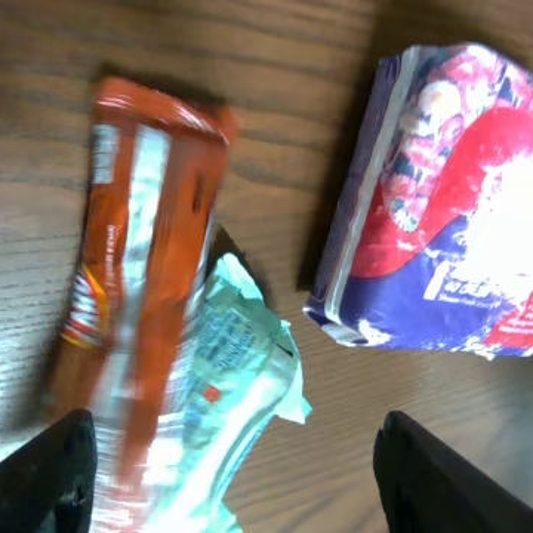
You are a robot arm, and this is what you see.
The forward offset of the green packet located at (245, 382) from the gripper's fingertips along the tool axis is 6.7 centimeters.
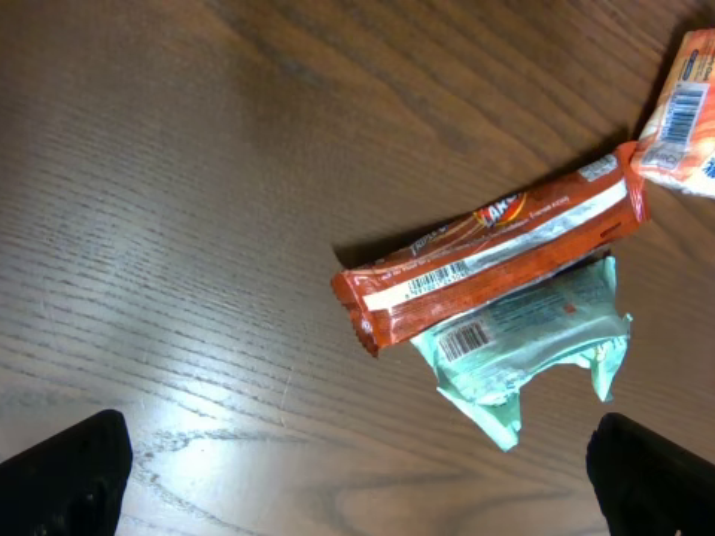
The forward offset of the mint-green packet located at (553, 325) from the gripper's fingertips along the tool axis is 13.6 centimeters.
